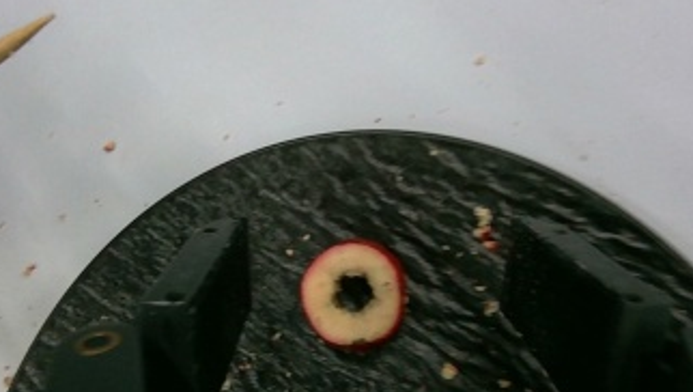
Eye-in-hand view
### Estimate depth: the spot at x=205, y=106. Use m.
0.182

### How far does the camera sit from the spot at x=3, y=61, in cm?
20.4

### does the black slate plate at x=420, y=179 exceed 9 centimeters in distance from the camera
Yes

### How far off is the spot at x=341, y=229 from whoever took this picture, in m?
0.142

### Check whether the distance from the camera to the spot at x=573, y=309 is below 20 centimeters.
Yes

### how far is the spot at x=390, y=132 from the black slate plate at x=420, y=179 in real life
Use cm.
1.7

